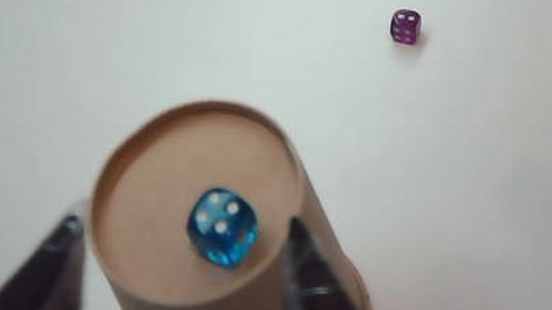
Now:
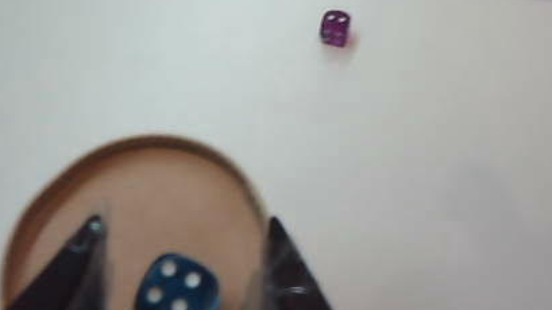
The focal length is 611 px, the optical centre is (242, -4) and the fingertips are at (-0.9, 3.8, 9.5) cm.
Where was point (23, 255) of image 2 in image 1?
[108, 192]
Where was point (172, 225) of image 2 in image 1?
[224, 173]
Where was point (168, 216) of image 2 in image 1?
[219, 162]
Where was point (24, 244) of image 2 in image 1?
[110, 183]
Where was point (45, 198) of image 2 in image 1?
[126, 148]
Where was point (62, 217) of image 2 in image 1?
[140, 164]
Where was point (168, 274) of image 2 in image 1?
[213, 202]
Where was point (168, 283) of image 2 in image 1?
[213, 209]
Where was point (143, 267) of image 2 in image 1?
[195, 199]
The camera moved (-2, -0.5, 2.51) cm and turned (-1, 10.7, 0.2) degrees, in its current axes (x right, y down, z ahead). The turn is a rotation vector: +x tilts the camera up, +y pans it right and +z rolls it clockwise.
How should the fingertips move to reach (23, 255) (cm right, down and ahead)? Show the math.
Match in image 1: (108, 192)
Lens distortion: small
Corrected for the turn = (108, 192) rotated by (1, -10.7, -0.2) degrees = (-16, 193)
Shift in y = 193 - 255 = -62 px
Pixels from centre = 193 - (-4) = 197 px
Depth = (focal length * move down - pixels from centre * move ahead) / shift = (611 * (-0.5) - 197 * 2.51) / (-62) = (-305.5 - 494.47) / (-62) = -799.97 / (-62) = 12.9 cm
Right of the camera = (x - centre x) * depth / focal length = (23 - 242) * 12.9 / 611 = -4.6 cm
Down from the camera = (y - centre y) * depth / focal length = (255 - (-4)) * 12.9 / 611 = 5.5 cm
Offset = (right, down, depth) - fingertips = (-4.6, 5.5, 12.9) - (-0.9, 3.8, 9.5) = (-3.7, 1.7, 3.4) cm
Between the fingers? no
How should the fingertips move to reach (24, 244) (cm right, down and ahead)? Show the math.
Match in image 1: (110, 183)
Lens distortion: small
Corrected for the turn = (110, 183) rotated by (1, -10.7, -0.2) degrees = (-14, 183)
Shift in y = 183 - 244 = -61 px
Pixels from centre = 183 - (-4) = 187 px
Depth = (focal length * move down - pixels from centre * move ahead) / shift = (611 * (-0.5) - 187 * 2.51) / (-61) = (-305.5 - 469.37) / (-61) = -774.87 / (-61) = 12.7 cm
Right of the camera = (x - centre x) * depth / focal length = (24 - 242) * 12.7 / 611 = -4.5 cm
Down from the camera = (y - centre y) * depth / focal length = (244 - (-4)) * 12.7 / 611 = 5.2 cm
Offset = (right, down, depth) - fingertips = (-4.5, 5.2, 12.7) - (-0.9, 3.8, 9.5) = (-3.6, 1.4, 3.2) cm
Between the fingers? no
